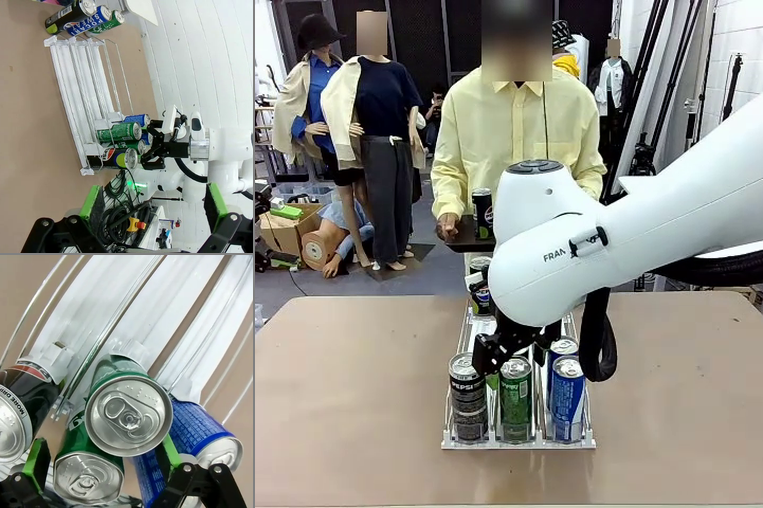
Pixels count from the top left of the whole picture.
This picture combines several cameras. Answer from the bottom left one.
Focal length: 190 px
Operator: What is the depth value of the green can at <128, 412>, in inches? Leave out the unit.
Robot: 4
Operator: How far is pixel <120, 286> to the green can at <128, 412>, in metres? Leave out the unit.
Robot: 0.17
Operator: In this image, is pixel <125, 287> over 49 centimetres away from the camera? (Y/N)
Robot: N
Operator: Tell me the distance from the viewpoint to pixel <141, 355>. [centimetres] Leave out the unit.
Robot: 23
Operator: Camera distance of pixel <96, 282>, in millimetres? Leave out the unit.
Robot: 206
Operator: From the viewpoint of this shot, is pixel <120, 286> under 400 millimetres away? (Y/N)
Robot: Y
